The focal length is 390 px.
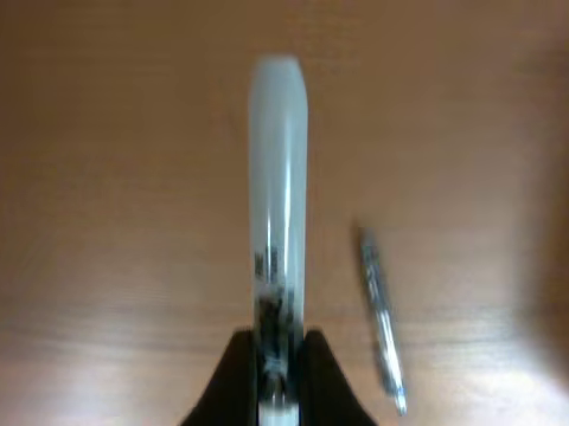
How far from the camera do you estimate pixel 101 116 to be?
235 mm

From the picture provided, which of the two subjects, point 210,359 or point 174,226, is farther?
point 210,359

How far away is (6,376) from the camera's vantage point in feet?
0.91

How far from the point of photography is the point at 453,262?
256 millimetres

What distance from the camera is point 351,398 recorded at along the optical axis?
61mm

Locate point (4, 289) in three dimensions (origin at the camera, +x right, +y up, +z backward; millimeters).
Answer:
(-192, -52, -262)

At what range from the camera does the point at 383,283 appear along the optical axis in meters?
0.26

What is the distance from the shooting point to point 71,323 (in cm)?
26.8

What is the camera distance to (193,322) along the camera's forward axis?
0.876ft

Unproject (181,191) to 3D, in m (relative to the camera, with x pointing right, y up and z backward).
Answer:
(-0.065, 0.014, -0.246)

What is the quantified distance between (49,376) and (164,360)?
87 mm

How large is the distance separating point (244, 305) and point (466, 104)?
0.630 ft

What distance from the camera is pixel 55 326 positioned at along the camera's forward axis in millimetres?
268

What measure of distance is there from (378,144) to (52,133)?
20.3 centimetres

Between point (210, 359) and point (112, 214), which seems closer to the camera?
point (112, 214)

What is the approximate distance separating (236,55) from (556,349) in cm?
29.7
